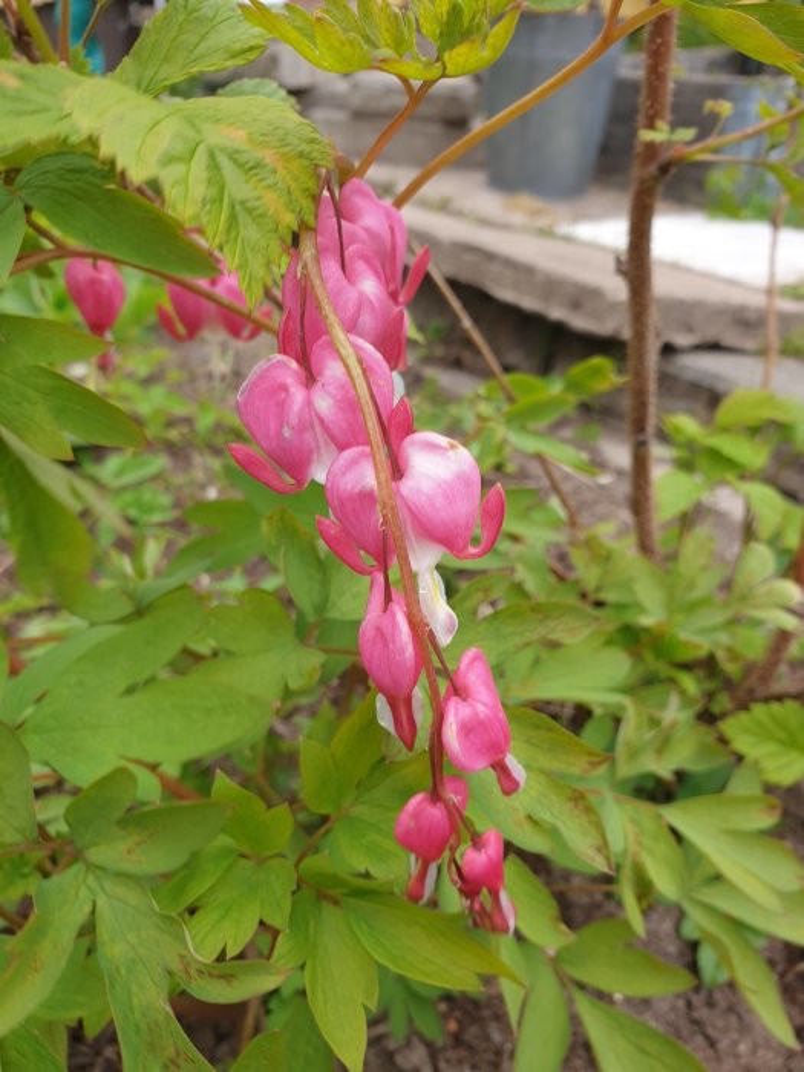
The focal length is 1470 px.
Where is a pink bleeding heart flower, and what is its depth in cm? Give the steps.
Pixel: (391, 656)
Edge pixels: (375, 573), (408, 748)
Size in pixels = √((408 − 375)² + (748 − 573)²) = 178 px
True size ≈ 3.0 cm
Depth = focal length × true size ÷ size in pixels = 1470 × 3.0 ÷ 178 = 24.8 cm
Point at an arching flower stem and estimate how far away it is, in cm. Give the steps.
Pixel: (382, 490)
Edge pixels: (313, 233), (441, 798)
Size in pixels = √((441 − 313)² + (798 − 233)²) = 579 px
True size ≈ 9.6 cm
Depth = focal length × true size ÷ size in pixels = 1470 × 9.6 ÷ 579 = 24.4 cm
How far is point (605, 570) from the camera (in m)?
0.542
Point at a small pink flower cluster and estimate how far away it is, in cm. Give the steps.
Pixel: (426, 504)
Edge pixels: (322, 198), (487, 927)
Size in pixels = √((487 − 322)² + (927 − 198)²) = 747 px
True size ≈ 13.3 cm
Depth = focal length × true size ÷ size in pixels = 1470 × 13.3 ÷ 747 = 26.2 cm
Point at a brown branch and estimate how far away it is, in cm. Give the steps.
Pixel: (643, 277)
Edge pixels: (639, 549), (666, 11)
Size in pixels = √((666 − 639)² + (549 − 11)²) = 539 px
True size ≈ 18.0 cm
Depth = focal length × true size ÷ size in pixels = 1470 × 18.0 ÷ 539 = 49.1 cm
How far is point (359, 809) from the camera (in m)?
0.320
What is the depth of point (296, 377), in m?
0.268
